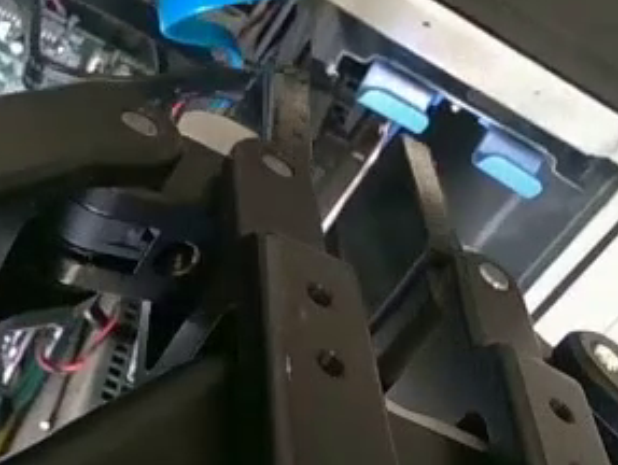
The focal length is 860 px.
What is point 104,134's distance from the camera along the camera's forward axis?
110 millimetres

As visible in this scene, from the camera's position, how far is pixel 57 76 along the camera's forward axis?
32.8 cm

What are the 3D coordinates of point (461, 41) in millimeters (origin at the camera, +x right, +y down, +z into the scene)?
(30, -38, 166)

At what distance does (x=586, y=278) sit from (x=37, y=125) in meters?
0.344

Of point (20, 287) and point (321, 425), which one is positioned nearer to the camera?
point (321, 425)

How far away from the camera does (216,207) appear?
4.52 inches

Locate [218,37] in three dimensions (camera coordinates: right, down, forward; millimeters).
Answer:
(-23, -50, 218)

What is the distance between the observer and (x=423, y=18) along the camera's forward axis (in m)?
0.163

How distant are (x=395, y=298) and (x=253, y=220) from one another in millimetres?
35

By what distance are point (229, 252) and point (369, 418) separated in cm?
3.1

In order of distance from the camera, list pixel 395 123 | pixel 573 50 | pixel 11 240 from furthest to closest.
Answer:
1. pixel 395 123
2. pixel 573 50
3. pixel 11 240

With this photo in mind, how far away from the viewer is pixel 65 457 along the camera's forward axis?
71 millimetres

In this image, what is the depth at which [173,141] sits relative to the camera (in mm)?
119

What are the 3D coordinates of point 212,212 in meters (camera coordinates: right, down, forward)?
(-0.013, -0.003, 0.114)

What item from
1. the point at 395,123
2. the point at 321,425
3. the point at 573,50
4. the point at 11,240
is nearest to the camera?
the point at 321,425

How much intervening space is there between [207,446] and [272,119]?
6.9cm

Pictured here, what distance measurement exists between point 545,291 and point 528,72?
0.059 meters

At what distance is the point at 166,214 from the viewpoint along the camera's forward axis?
0.113 m

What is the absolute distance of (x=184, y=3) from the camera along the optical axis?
173 mm

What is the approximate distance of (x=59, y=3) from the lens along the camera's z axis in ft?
1.016

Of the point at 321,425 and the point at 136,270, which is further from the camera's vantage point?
the point at 136,270

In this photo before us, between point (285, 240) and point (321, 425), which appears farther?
point (285, 240)

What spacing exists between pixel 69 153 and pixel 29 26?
0.775 ft
